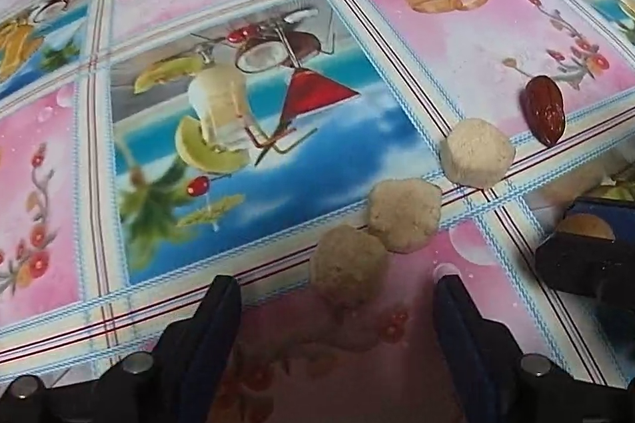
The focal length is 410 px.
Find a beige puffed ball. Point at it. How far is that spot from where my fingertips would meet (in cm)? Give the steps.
Where the fingertips would meet: at (333, 289), depth ≈ 13.1 cm
Beige puffed ball: at (348, 264), depth ≈ 12.1 cm
Forward = object depth - fingertip depth = 12.1 - 13.1 = -1.0 cm
Right of the fingertips ≈ 0.4 cm
Down from the fingertips ≈ -1.0 cm
Straight-line distance = sqrt(forward^2 + right^2 + down^2) = sqrt((-1.0)^2 + 0.4^2 + (-1.0)^2) = 1.5 cm
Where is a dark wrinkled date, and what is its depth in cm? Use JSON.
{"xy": [544, 108], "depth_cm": 15.0}
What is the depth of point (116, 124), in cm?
17.0
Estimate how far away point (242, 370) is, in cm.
11.4
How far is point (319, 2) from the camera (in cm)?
21.0
